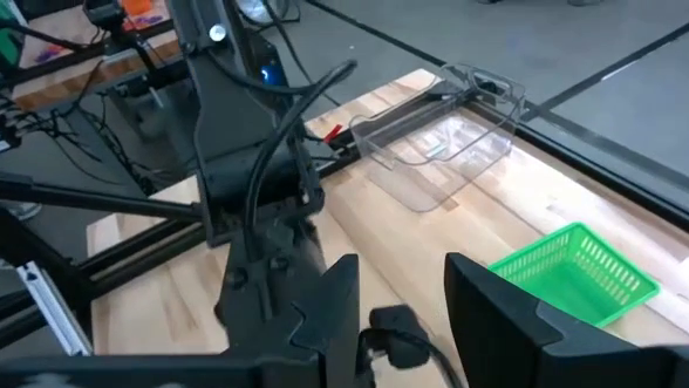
Prompt: How far is the green basket at x=568, y=269 laterally from where the fingertips are?
Response: Right by 23.3 centimeters

